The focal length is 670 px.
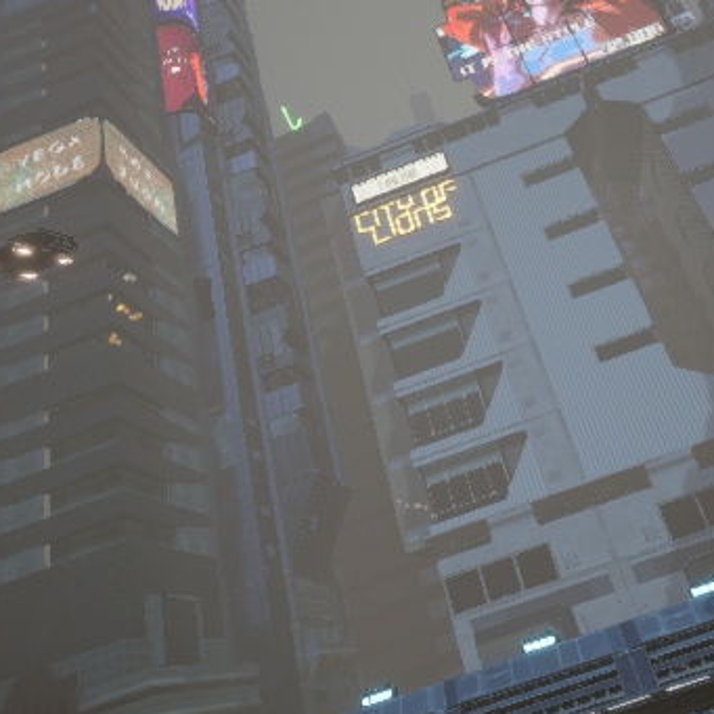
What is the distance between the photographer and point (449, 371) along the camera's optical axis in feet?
175

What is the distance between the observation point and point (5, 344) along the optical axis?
46.9 metres

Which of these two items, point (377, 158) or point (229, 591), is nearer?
point (229, 591)

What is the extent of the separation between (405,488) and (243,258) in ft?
77.2

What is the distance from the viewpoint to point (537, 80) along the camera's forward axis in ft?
201

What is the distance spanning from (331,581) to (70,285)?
27350mm

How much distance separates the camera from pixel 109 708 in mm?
34428

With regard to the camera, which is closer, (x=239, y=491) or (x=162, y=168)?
(x=239, y=491)

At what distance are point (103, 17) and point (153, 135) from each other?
32.3 feet

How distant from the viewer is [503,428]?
4979 centimetres

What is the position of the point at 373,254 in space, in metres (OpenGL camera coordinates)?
(1.86, 9.21, -60.39)

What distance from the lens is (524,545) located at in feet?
151

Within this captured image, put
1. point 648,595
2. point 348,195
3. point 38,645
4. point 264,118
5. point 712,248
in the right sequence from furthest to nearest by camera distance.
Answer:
1. point 264,118
2. point 348,195
3. point 712,248
4. point 648,595
5. point 38,645

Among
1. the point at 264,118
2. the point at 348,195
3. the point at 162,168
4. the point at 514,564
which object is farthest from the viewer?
the point at 264,118

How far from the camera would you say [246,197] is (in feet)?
201

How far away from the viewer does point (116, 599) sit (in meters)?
36.8

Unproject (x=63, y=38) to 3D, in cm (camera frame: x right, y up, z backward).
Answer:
(-2253, 2531, -5805)

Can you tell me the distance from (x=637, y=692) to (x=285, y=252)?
48692 millimetres

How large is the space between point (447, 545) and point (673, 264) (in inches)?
1712

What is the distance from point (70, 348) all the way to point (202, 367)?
9.29 meters

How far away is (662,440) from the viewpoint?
148ft

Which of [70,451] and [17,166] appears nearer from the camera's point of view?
[70,451]

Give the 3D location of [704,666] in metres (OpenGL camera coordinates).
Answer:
(10.24, -9.15, -18.33)
